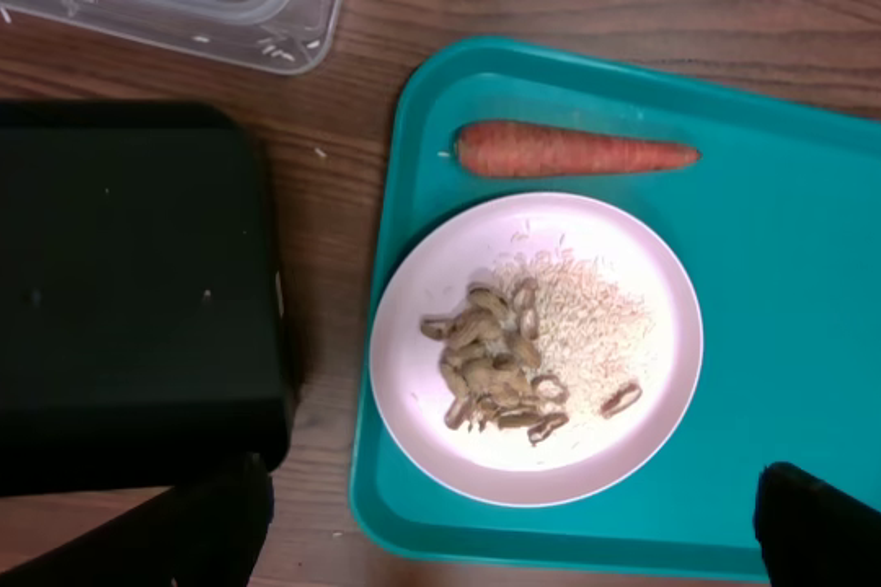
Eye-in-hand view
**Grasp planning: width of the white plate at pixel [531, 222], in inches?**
7.4 in

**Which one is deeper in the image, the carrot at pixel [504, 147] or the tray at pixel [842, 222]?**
The tray

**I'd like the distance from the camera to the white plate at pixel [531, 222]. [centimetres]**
28.6 cm

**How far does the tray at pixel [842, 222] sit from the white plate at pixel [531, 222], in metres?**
0.192 m

